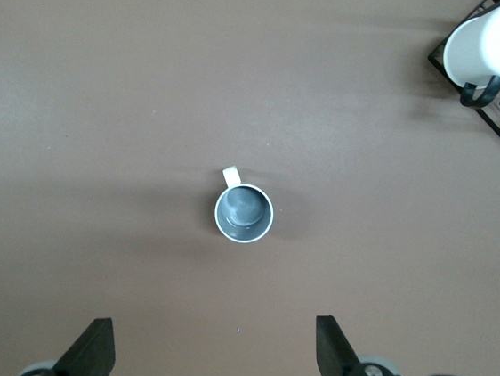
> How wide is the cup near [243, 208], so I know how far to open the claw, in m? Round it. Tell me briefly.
Around 0.10 m, I'd say.
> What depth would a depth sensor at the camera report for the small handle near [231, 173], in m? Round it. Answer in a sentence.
I'd estimate 0.57 m.
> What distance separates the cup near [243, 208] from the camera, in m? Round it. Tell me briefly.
Roughly 0.57 m from the viewpoint.
